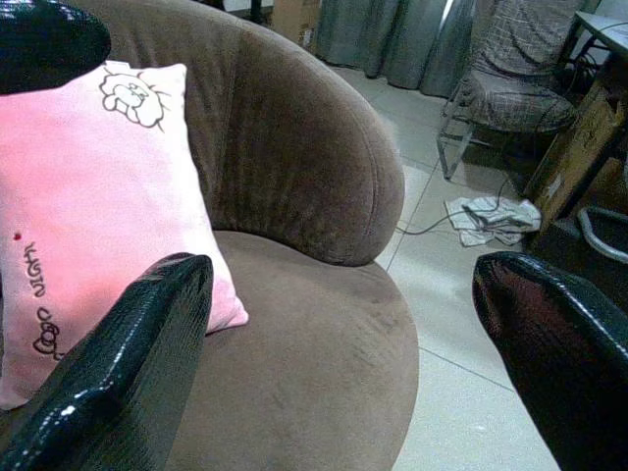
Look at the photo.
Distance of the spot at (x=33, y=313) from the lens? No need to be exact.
41 centimetres
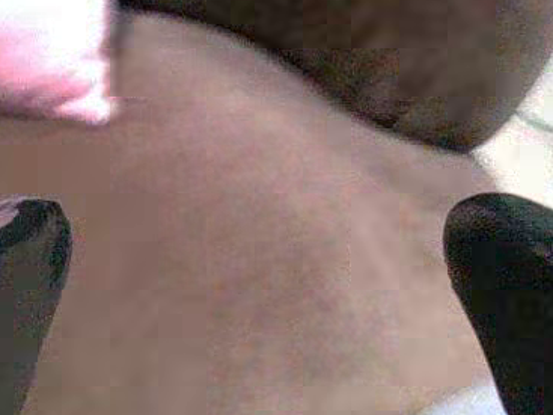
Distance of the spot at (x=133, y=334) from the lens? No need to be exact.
29 centimetres
